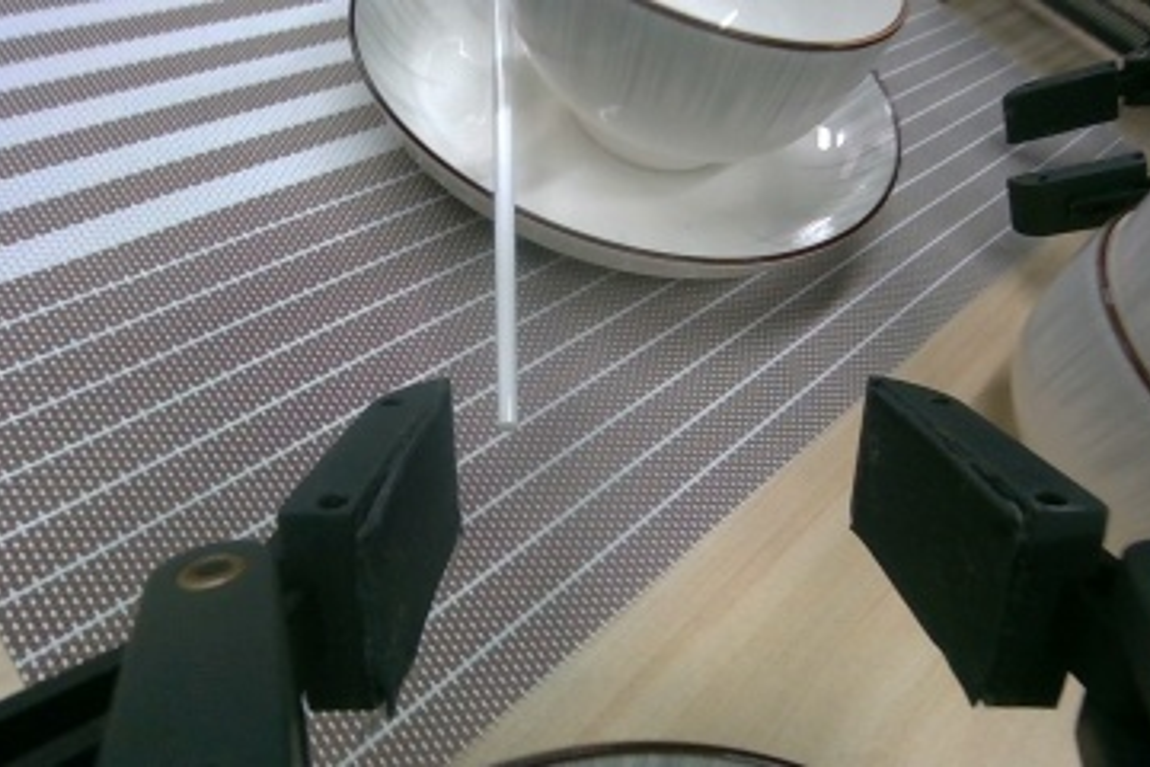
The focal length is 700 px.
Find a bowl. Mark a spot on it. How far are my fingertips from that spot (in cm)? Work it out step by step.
Where the fingertips would meet: pixel (650, 429), depth: about 11.4 cm
Bowl: pixel (697, 81), depth: about 17.0 cm
Forward = object depth - fingertip depth = 17.0 - 11.4 = 5.6 cm
Right of the fingertips: about 1.6 cm
Down from the fingertips: about -8.2 cm
Distance = sqrt(forward^2 + right^2 + down^2) = sqrt(5.6^2 + 1.6^2 + (-8.2)^2) = 10.1 cm
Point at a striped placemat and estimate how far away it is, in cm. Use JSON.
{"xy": [202, 266], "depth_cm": 18.1}
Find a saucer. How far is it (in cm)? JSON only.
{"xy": [733, 218], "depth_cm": 22.6}
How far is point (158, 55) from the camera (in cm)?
21.8
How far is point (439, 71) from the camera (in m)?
0.23
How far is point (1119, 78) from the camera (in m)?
0.27
